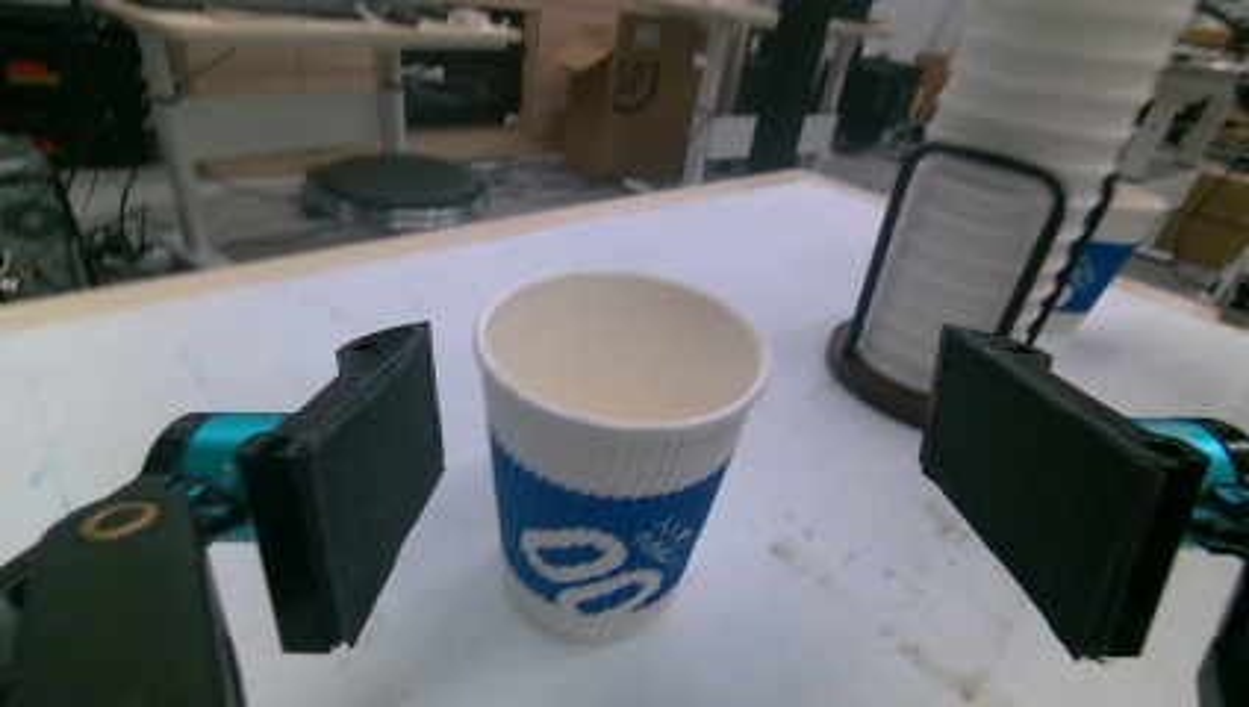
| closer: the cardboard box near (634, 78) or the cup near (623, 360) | the cup |
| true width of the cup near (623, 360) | 6.2 cm |
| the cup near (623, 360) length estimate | 10.4 cm |
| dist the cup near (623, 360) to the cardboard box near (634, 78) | 257.6 cm |
